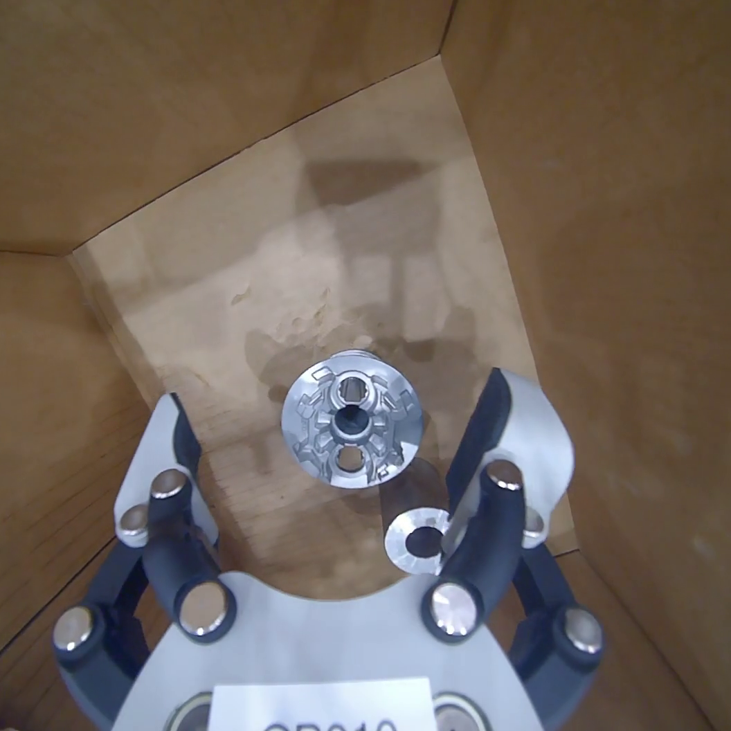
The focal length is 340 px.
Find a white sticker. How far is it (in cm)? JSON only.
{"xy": [399, 704], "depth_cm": 4.6}
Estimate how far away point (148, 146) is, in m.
0.127
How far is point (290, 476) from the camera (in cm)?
20.8
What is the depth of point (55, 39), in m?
0.069
